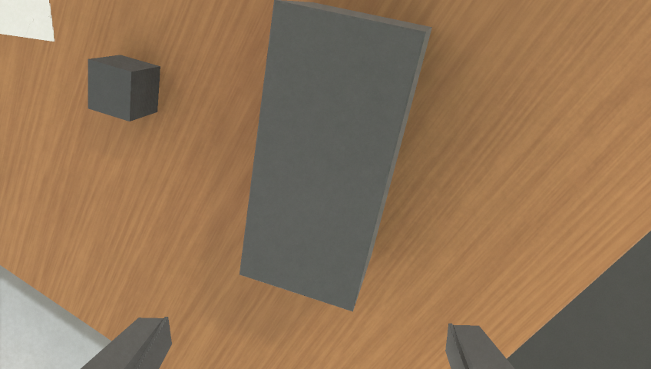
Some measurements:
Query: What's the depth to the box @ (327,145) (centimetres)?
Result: 20.5 centimetres
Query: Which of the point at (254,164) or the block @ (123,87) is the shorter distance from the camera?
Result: The point at (254,164)
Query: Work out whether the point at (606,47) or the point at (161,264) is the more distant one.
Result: The point at (161,264)
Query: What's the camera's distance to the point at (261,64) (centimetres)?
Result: 26.3 centimetres
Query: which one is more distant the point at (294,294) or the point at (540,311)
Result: The point at (294,294)
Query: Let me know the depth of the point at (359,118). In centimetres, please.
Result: 19.7 centimetres
